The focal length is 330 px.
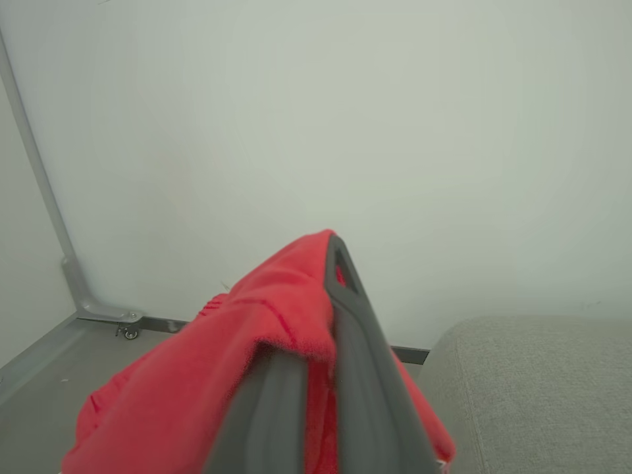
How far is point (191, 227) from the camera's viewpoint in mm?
832

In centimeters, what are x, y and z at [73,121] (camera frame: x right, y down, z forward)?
(-59.6, -28.5, 80.2)

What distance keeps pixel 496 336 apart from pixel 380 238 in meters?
0.34

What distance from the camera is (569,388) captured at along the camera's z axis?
321 mm

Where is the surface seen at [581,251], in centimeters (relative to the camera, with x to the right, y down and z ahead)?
(51.1, 2.7, 63.1)

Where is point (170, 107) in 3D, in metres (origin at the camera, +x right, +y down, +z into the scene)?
(-0.316, -0.282, 0.728)

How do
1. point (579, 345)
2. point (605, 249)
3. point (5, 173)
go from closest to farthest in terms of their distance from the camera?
point (579, 345)
point (605, 249)
point (5, 173)

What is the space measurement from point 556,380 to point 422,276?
1.328ft

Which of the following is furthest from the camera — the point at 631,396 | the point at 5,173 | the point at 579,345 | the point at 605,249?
the point at 5,173

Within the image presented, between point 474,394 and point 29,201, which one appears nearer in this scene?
point 474,394

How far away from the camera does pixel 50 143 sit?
2.757 feet

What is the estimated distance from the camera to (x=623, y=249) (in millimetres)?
610

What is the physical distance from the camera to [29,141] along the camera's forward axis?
0.85m

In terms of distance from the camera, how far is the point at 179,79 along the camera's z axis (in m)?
0.70

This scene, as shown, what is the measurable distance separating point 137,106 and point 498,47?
2.367ft

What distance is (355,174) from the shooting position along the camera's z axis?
68.2 cm

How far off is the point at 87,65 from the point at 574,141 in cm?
99.0

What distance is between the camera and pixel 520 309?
70.0cm

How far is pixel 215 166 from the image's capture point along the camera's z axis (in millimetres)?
753

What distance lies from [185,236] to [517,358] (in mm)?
755

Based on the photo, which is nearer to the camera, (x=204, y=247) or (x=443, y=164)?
(x=443, y=164)

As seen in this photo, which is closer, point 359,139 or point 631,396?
point 631,396

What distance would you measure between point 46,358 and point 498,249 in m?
1.20
